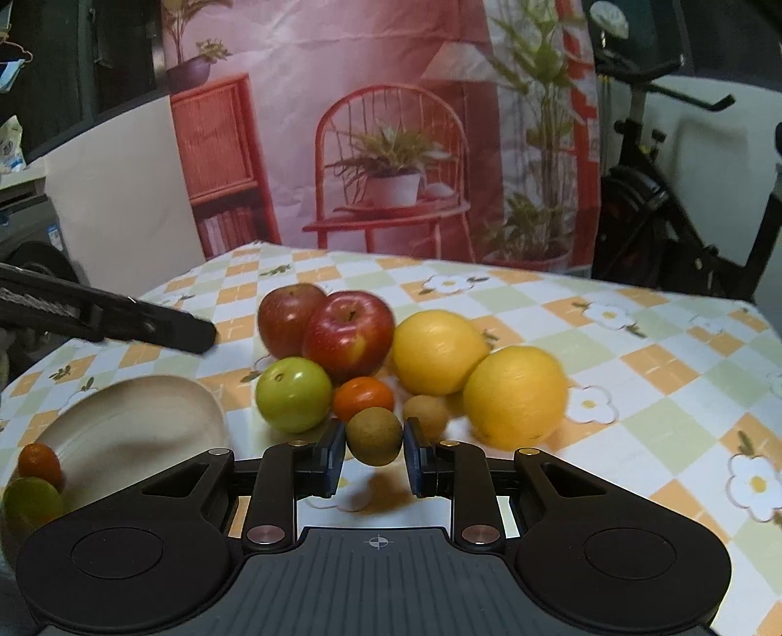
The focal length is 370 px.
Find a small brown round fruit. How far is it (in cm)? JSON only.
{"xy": [373, 433], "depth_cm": 13.9}
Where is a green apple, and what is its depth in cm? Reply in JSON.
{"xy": [294, 389], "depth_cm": 20.1}
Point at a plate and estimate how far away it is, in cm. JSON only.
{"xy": [128, 431], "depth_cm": 21.8}
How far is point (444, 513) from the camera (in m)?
0.159
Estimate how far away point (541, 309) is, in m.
0.320
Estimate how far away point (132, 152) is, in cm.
88.5
